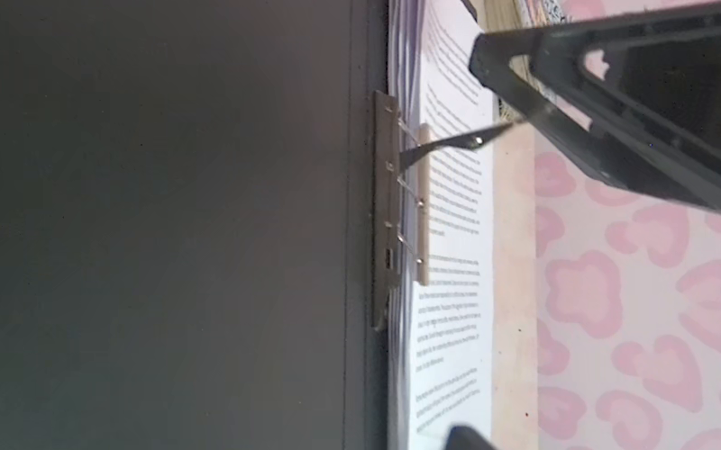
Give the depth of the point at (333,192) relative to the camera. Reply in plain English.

Relative to the camera, the point at (333,192) sits at a depth of 24.7 cm.

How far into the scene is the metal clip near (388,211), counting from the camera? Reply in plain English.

The camera sees the metal clip near (388,211) at a depth of 29.3 cm.

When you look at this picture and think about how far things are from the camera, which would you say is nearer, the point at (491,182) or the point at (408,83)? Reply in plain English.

In this photo, of the point at (491,182) and the point at (408,83), the one closer to the camera is the point at (408,83).

